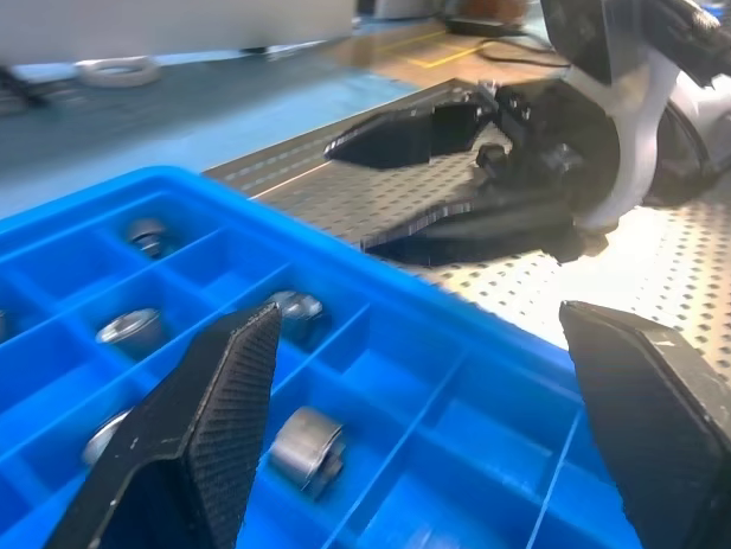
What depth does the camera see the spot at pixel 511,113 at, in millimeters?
I'd estimate 216 mm.
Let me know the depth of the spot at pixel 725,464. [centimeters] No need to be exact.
That's 6 cm.
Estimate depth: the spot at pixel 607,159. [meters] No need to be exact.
I'd estimate 0.18 m.
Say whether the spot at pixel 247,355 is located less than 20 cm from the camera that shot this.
yep
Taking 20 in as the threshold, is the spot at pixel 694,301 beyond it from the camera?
nope
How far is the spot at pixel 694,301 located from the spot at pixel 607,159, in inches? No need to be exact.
They're about 9 in apart.
